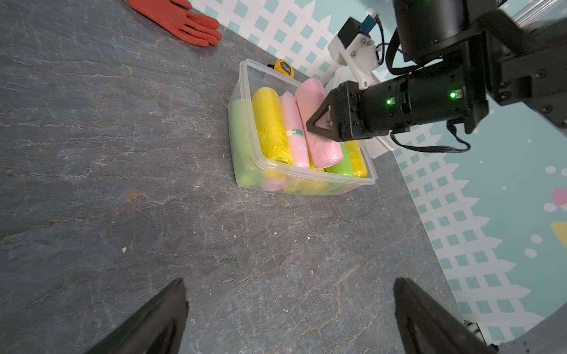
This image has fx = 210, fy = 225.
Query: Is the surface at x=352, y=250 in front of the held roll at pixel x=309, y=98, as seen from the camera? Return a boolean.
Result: false
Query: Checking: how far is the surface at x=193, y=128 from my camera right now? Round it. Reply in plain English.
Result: The surface at x=193, y=128 sits about 34 centimeters away.
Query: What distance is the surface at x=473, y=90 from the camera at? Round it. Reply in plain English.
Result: 19 centimeters.
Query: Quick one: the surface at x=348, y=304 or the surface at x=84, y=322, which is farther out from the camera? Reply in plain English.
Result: The surface at x=348, y=304 is the farther one.
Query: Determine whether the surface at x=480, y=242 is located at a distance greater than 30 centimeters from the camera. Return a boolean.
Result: true
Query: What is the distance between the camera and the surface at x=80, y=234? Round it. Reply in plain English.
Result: Its depth is about 22 centimeters.
